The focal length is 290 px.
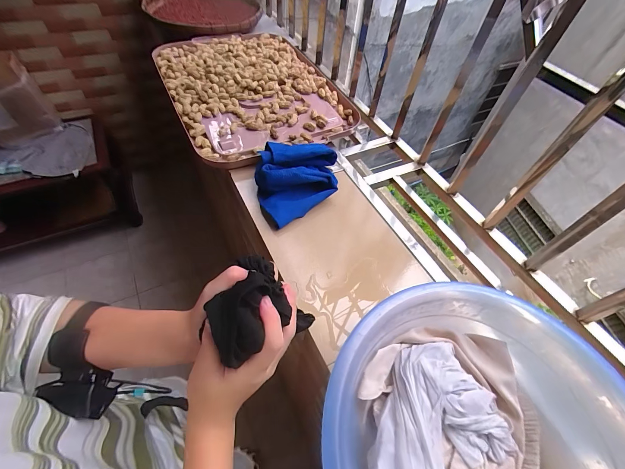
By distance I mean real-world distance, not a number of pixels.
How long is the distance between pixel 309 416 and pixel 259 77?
1.21 m

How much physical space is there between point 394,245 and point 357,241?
13.5 cm

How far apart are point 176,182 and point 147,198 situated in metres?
0.20

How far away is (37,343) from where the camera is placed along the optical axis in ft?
0.96

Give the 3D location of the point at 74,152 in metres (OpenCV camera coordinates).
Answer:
(-1.147, -0.396, 1.413)

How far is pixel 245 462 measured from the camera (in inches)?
25.61

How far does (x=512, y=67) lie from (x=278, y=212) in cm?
51.3

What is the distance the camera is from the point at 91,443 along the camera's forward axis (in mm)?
305

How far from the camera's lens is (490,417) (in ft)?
1.17

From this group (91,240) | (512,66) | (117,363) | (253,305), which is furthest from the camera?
(91,240)

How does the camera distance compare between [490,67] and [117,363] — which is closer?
[117,363]

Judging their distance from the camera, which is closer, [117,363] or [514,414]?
[117,363]

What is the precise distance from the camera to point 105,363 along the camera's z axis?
301mm

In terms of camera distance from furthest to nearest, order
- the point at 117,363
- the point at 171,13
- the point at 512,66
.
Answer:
1. the point at 171,13
2. the point at 512,66
3. the point at 117,363

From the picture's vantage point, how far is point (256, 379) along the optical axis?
0.25m

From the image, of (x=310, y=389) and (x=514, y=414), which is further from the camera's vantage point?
(x=310, y=389)

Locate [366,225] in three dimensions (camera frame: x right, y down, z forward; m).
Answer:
(0.194, -0.032, 1.050)

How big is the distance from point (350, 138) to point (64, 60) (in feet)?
5.53

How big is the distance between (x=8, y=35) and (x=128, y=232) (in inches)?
41.24

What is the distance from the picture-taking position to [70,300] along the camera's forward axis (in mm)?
325

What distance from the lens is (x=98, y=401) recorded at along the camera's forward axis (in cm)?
29.4

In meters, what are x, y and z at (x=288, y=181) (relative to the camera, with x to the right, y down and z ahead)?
(-0.045, -0.101, 0.558)

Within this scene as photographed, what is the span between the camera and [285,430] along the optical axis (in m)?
1.15
